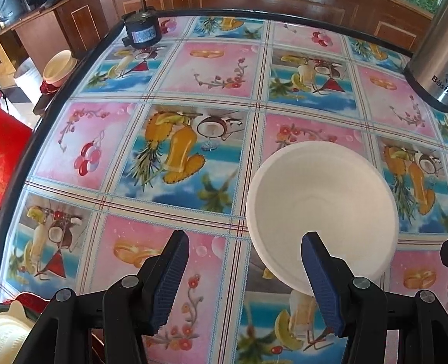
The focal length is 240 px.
What distance separates the white bowl at (323, 203) from the small black cylindrical motor at (141, 31) (inches)? Round it. Answer in JSON. -> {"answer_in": 14}
What distance separates the surface at (340, 351) from the round table at (65, 143) (inches)? Round it. Answer in JSON. -> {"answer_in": 15}
What distance separates the surface at (131, 186) from the surface at (361, 289) (inches)? Round it. Answer in JSON. -> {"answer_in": 9}
What distance separates the surface at (421, 143) from the surface at (246, 47) (inches)? Round it. Answer in JSON. -> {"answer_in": 12}
What distance separates the surface at (112, 109) from the surface at (351, 120) (inches)? Round it. Answer in JSON. -> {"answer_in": 12}
how about the small black cylindrical motor at (141, 31), is it farther than 8 inches from the camera
Answer in JSON. -> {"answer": true}
Depth reading at the round table at (65, 143) (inches)? Round it. Answer in JSON. -> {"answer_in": 10}
Is the white bowl at (323, 203) nearer the camera than the surface at (421, 143), or is it the reverse? Answer in JSON. -> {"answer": "white bowl at (323, 203)"}
